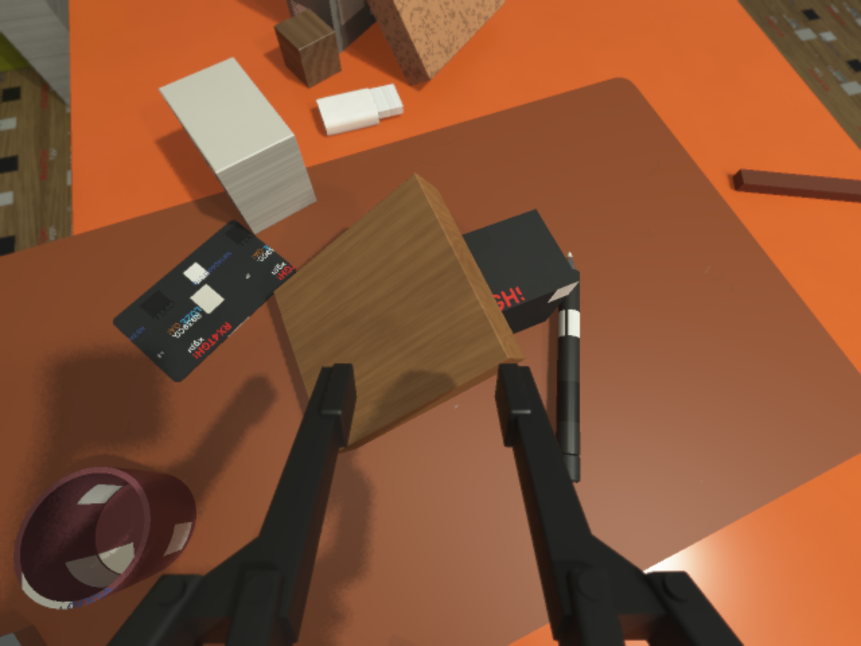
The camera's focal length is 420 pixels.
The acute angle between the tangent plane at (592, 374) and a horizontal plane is 0 deg.
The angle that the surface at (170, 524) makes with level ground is 88 deg.
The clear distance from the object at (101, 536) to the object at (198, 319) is 4 centimeters.
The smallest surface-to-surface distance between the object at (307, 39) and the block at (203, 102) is 5 centimeters.
